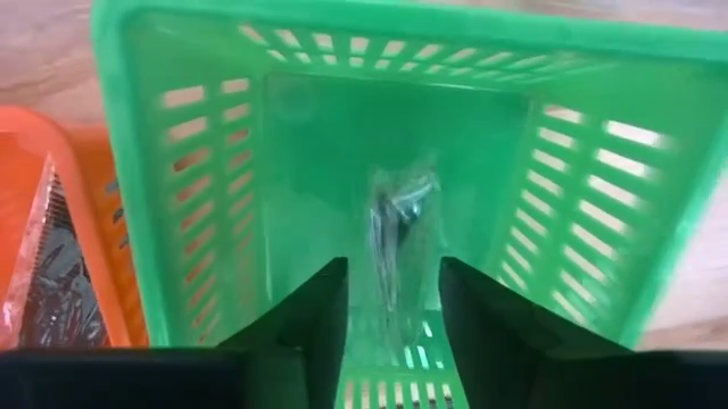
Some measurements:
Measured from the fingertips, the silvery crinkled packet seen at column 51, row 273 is 127 mm away.
